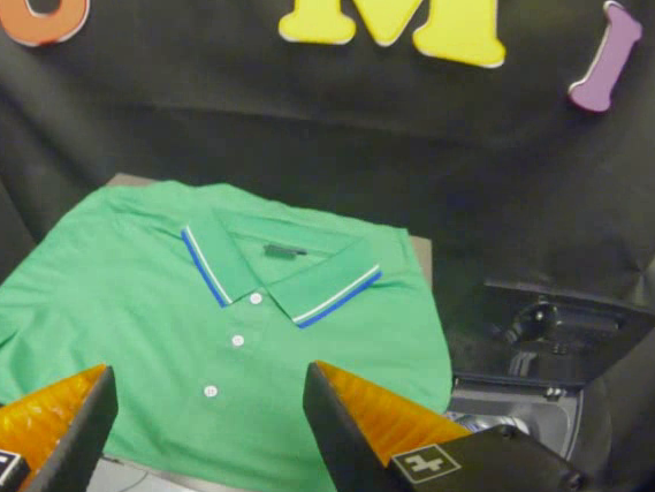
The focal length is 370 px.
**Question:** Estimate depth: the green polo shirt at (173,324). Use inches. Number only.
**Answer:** 9.6

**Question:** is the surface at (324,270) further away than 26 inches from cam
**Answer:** no

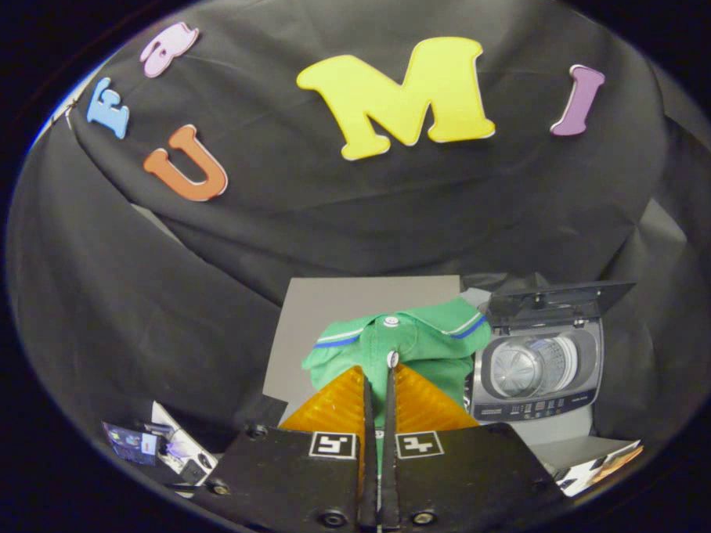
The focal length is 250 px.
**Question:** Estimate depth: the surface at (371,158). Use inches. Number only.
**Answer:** 20.5

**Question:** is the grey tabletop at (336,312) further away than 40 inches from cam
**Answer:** no

